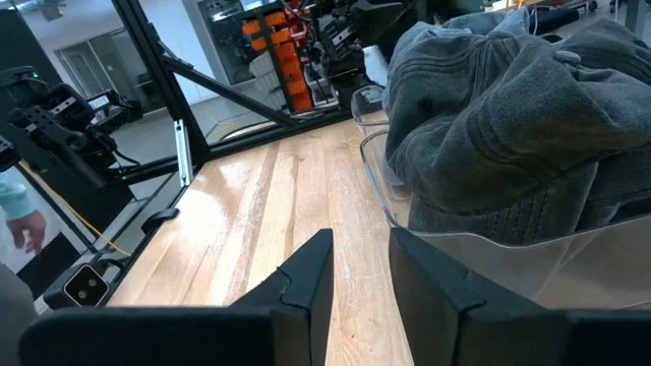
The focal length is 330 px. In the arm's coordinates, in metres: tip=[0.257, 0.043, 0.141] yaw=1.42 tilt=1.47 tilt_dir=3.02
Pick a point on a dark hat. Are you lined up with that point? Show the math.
Dark hat: at (509, 112)
Where the gripper would land, going straight down: below the image
Offset right in the image ≈ 0.077 m
Offset up in the image ≈ 0.059 m
Image right, in the arm's axes = (cos(yaw), sin(yaw)) = (cos(1.42), sin(1.42)) = (0.150, 0.989)
Image up, in the arm's axes = (-sin(yaw), cos(yaw)) = (-0.989, 0.150)
Move = offset right × image right + offset up × image up = 0.077 × (0.150, 0.989) + 0.059 × (-0.989, 0.150) = (-0.047, 0.085) m
New position = tip + move = (0.257, 0.043) + (-0.047, 0.085) = (0.210, 0.128) m
Distance to move = √((-0.047)² + 0.085²) = 0.097 m
Lined up (within 0.02 m)? 0.097 ≥ 0.02, so no
